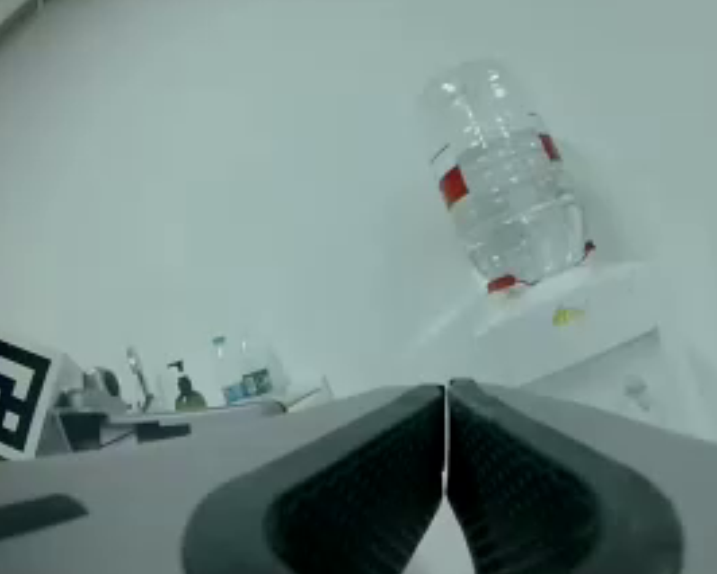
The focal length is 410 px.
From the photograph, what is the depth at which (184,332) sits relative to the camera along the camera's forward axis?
4.066 ft

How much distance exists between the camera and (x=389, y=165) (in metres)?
1.026

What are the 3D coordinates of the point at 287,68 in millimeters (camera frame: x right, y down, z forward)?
(-239, -640, 1121)

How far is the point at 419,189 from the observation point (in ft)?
3.291

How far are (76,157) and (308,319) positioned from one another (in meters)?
1.138

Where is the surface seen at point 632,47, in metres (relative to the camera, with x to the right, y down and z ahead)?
(0.721, -0.616, 0.792)

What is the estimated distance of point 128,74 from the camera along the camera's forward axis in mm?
1340

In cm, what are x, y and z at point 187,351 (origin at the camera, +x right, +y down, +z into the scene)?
(-50.5, 20.2, 123.7)

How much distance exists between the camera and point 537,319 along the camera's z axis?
1.996 feet

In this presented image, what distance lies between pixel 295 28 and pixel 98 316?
3.790 feet

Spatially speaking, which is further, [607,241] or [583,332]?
[607,241]

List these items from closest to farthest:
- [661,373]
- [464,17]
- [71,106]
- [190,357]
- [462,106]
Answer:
[661,373], [462,106], [464,17], [190,357], [71,106]

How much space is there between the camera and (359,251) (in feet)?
3.473

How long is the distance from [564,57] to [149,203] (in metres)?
1.338

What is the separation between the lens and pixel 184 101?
1.246 meters

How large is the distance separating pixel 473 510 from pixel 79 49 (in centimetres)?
210.4

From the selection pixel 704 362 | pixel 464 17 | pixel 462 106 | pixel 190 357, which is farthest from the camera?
pixel 190 357

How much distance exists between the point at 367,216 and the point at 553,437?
3.254ft

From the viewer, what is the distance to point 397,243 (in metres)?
1.026

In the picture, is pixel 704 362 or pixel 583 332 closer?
pixel 583 332

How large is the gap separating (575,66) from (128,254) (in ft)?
4.855

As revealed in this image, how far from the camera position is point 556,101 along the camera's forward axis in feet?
2.869

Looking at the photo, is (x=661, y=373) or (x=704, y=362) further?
(x=704, y=362)
